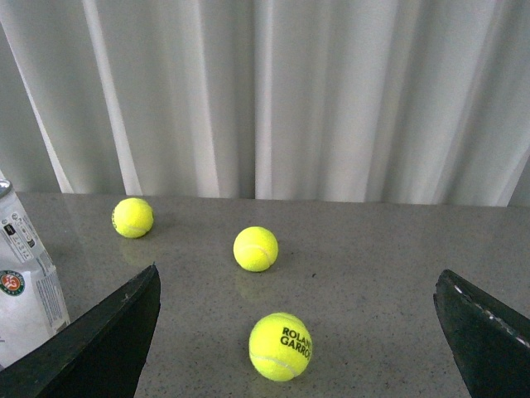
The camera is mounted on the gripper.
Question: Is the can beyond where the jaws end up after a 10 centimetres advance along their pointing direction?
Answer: yes

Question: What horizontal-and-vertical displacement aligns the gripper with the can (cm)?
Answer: 23.0 left, 17.9 down

